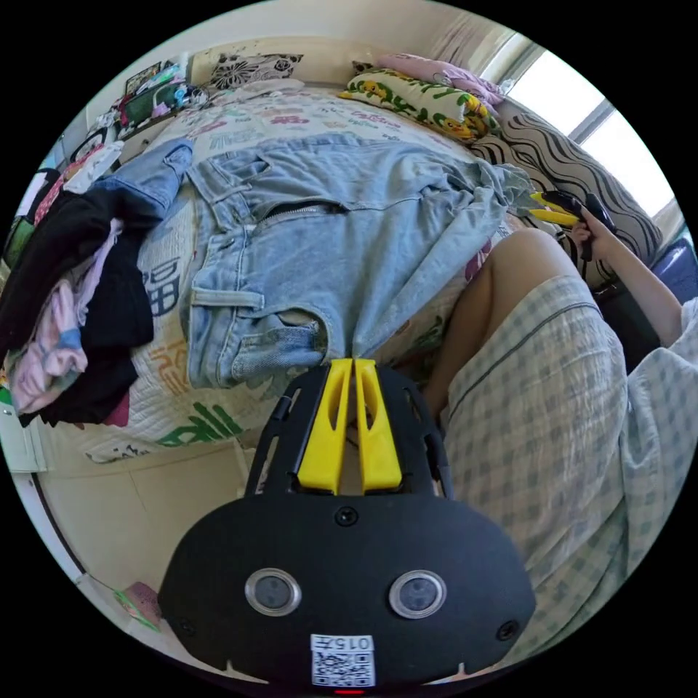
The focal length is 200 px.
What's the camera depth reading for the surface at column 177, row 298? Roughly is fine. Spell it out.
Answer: Seventeen centimetres.
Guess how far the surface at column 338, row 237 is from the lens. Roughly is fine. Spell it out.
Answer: Twenty-one centimetres.
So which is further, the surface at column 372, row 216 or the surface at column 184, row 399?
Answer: The surface at column 372, row 216.
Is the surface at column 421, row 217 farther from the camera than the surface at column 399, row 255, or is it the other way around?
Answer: The surface at column 421, row 217.
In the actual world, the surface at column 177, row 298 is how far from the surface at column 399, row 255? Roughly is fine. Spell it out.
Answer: Twenty-six centimetres.
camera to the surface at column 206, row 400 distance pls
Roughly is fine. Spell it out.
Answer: Twenty-two centimetres.
